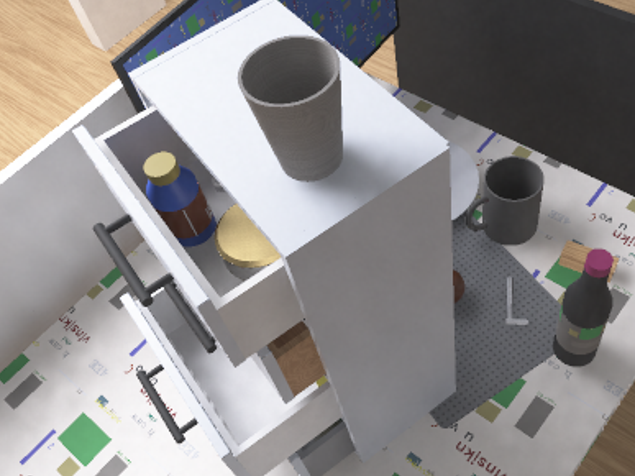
Say how far the bottle at <584, 312> is from the mug at <506, 214>. Measure in cm. Tell me briefly.
Answer:
They're about 23.1 centimetres apart.
Can you tell if the mug at <506, 214> is more than 300 centimetres away from the camera?
Answer:
No
The cup at <302, 123> nearer to the lens than the point at <627, 268>?
Answer:
Yes
What is the distance between the camera and the point at <409, 314>, in cm? Tell me briefly.
Answer:
I'd estimate 73.3 centimetres.
From the camera, how far is the point at <363, 58>, in cm? Tell me briefly.
Answer:
128.5 centimetres, roughly.
What is the distance between the cup at <302, 123> and the point at <264, 59>, measured point to point, in cm? Tell me briefly.
Answer:
Close to 6.9 centimetres.
